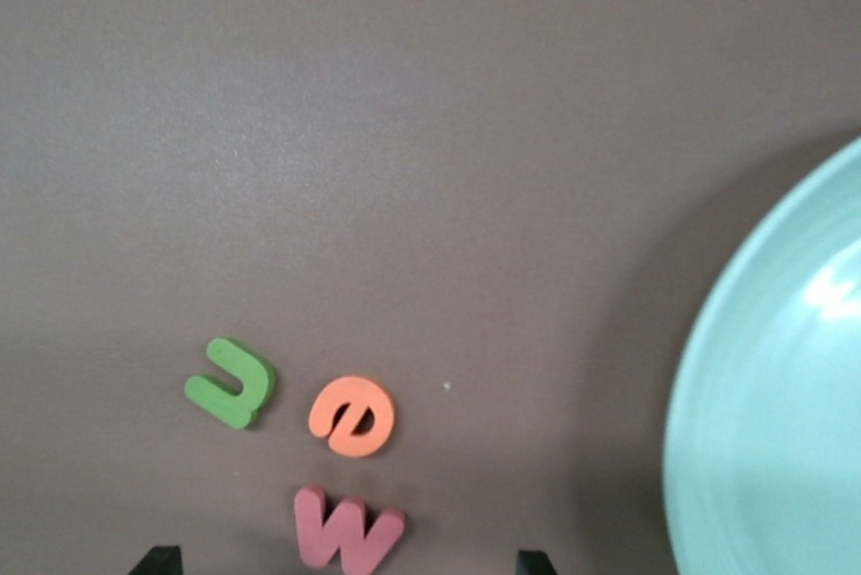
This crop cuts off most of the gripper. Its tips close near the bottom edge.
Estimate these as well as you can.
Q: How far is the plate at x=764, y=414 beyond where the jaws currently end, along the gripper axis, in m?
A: 0.010 m
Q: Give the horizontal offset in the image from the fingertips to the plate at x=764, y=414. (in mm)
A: Right: 123 mm
